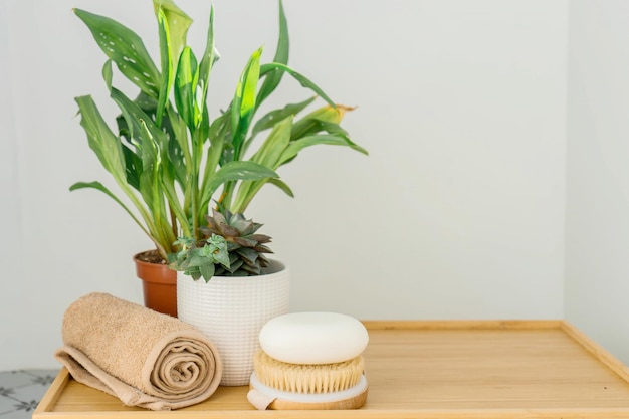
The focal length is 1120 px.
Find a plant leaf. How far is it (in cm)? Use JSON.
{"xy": [165, 64], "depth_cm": 130.9}
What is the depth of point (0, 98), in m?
1.66
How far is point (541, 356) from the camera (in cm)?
140.2
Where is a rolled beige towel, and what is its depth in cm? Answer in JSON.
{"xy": [138, 354], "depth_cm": 123.0}
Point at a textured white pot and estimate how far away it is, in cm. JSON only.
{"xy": [234, 313], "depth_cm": 128.8}
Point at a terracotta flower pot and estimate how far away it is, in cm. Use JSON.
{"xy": [157, 285], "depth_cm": 140.7}
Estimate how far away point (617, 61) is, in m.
1.52
